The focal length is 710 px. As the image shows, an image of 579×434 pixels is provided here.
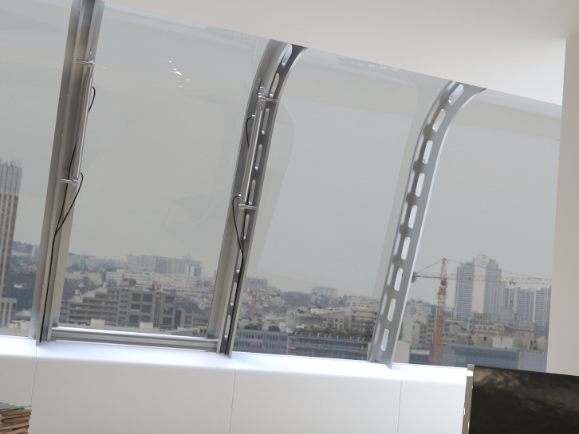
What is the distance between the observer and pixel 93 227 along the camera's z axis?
223 inches

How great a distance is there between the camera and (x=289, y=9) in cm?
421

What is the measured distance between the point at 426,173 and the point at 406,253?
79 centimetres

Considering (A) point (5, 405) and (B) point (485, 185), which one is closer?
(A) point (5, 405)

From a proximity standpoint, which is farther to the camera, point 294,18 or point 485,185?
point 485,185

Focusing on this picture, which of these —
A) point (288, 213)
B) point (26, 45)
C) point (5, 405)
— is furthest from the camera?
point (288, 213)

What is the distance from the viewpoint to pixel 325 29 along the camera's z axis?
4.45 meters

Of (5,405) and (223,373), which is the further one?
(223,373)

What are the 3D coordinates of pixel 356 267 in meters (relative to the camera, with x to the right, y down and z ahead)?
(0.62, 0.47, 6.48)

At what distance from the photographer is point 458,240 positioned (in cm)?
676

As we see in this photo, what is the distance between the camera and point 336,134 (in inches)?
243

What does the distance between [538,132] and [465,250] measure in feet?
4.23

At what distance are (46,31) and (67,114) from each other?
24.8 inches

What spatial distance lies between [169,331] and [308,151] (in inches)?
76.9

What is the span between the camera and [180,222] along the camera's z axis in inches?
231

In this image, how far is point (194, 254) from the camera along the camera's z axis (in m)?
5.97

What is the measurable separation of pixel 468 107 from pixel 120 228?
3195 mm

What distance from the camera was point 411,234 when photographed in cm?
640

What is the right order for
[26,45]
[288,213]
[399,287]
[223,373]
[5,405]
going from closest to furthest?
[5,405]
[26,45]
[223,373]
[288,213]
[399,287]

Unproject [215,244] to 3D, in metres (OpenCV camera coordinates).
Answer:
(-0.63, 0.23, 6.01)

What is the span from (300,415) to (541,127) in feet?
11.3

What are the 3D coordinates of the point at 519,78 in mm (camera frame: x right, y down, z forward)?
(1604, -965, 4988)

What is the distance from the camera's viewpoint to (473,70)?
492cm
